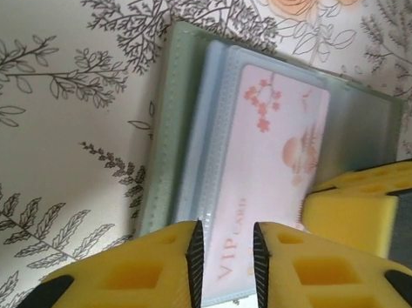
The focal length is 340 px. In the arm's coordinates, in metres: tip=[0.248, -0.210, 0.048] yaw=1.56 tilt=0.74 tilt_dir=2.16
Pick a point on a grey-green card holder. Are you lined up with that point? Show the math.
Grey-green card holder: at (165, 130)
Where the gripper would land if it went straight down: (171, 205)
Error right in the picture ≈ 0.000 m
Error up in the picture ≈ 0.027 m
Picture right, in the arm's axes = (cos(yaw), sin(yaw)) = (cos(1.56), sin(1.56)) = (0.011, 1.000)
Picture up, in the arm's axes = (-sin(yaw), cos(yaw)) = (-1.000, 0.011)
Move = error right × picture right + error up × picture up = 0.000 × (0.011, 1.000) + 0.027 × (-1.000, 0.011) = (-0.027, 0.000) m
New position = tip + move = (0.248, -0.210) + (-0.027, 0.000) = (0.221, -0.210) m
Length of the move = √((-0.027)² + 0.000²) = 0.027 m
Lined up (within 0.02 m)? 0.027 ≥ 0.02, so no
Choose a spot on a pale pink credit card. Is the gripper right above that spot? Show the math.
Pale pink credit card: at (276, 139)
Where the gripper would land if it went straight down: (171, 205)
Error right in the picture ≈ 0.044 m
Error up in the picture ≈ 0.020 m
Picture right, in the arm's axes = (cos(yaw), sin(yaw)) = (cos(1.56), sin(1.56)) = (0.011, 1.000)
Picture up, in the arm's axes = (-sin(yaw), cos(yaw)) = (-1.000, 0.011)
Move = error right × picture right + error up × picture up = 0.044 × (0.011, 1.000) + 0.020 × (-1.000, 0.011) = (-0.020, 0.044) m
New position = tip + move = (0.248, -0.210) + (-0.020, 0.044) = (0.228, -0.166) m
Length of the move = √((-0.020)² + 0.044²) = 0.048 m
Lined up (within 0.02 m)? 0.048 ≥ 0.02, so no
